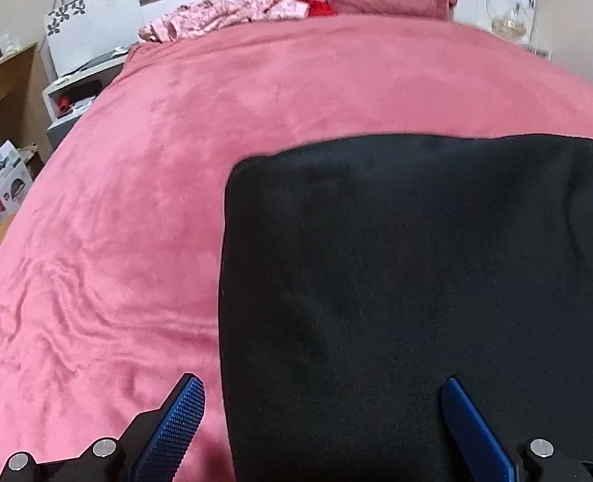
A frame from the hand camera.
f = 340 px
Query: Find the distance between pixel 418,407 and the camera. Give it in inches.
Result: 4.0
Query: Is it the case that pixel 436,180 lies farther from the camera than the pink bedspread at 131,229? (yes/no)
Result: no
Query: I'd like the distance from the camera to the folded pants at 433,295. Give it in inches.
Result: 5.2
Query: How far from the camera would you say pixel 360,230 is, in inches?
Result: 6.3
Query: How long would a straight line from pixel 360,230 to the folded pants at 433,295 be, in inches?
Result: 1.9
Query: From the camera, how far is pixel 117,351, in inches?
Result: 7.4
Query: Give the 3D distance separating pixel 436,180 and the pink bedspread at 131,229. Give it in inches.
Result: 9.3
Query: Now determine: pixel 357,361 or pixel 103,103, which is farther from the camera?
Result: pixel 103,103
